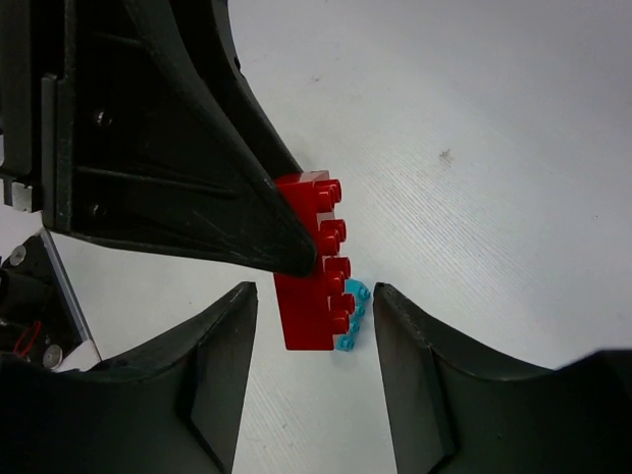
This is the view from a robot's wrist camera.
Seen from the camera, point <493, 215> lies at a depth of 0.373 m.
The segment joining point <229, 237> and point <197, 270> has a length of 0.345 m.
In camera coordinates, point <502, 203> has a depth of 0.374 m.
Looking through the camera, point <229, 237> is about 0.135 m away.
